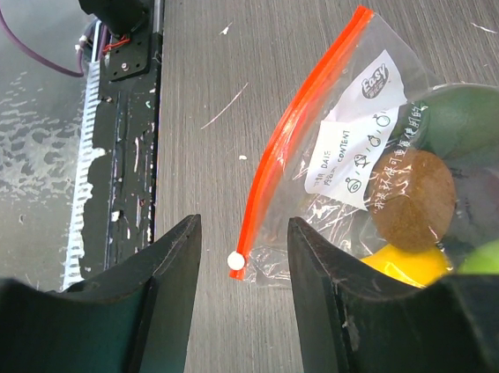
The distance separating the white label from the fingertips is 5.2 inches.
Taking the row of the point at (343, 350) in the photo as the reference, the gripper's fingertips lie above it.
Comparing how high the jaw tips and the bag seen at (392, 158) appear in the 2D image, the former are lower.
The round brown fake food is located 5.2 inches from the end effector's fingertips.
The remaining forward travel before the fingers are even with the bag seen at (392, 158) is 3.2 inches.
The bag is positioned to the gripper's right.
